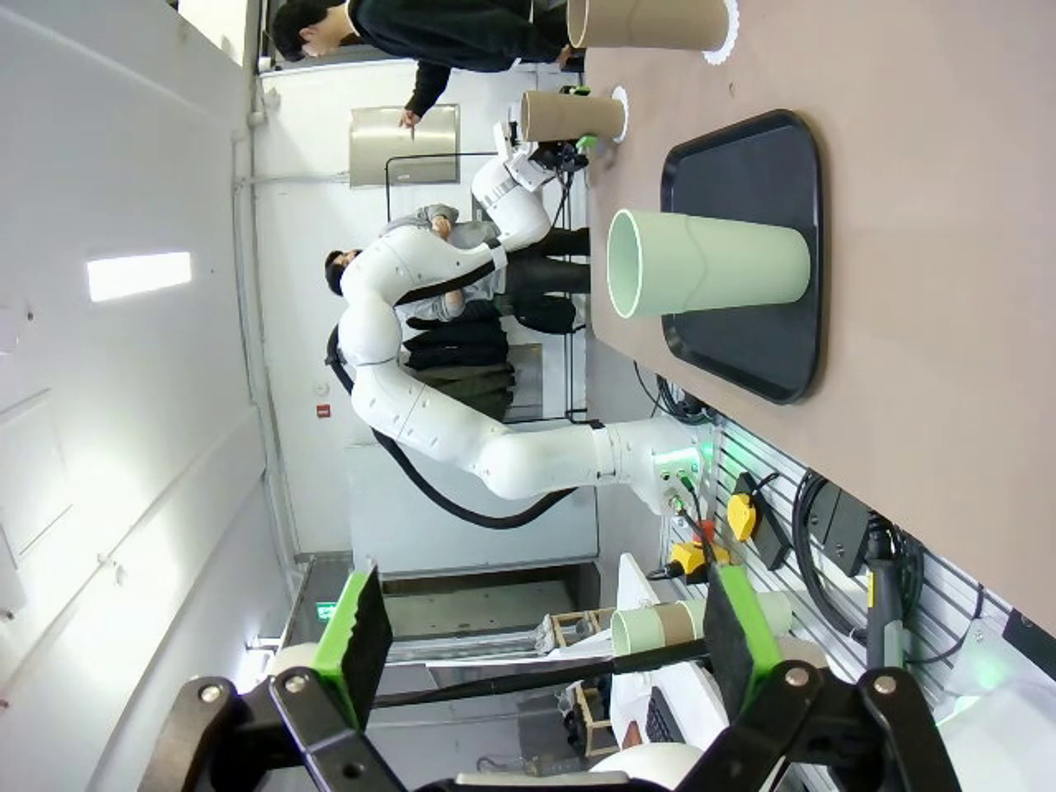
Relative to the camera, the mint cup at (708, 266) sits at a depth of 43.5 cm.
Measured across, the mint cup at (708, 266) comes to 7.4 cm.
